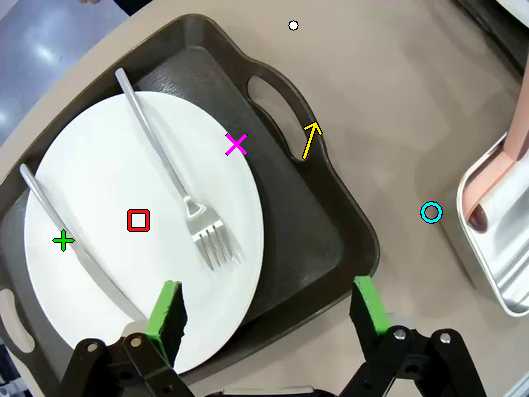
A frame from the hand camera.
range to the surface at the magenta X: 9.8 in
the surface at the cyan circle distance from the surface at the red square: 9.8 in
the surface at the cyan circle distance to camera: 8.9 in
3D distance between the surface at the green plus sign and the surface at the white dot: 12.1 in
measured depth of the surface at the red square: 9.5 in
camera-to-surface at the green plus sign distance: 9.7 in
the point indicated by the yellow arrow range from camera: 8.1 in
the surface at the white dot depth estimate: 10.2 in
